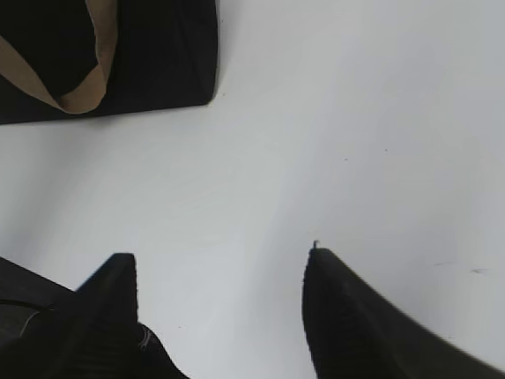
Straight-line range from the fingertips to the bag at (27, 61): 0.341 metres.
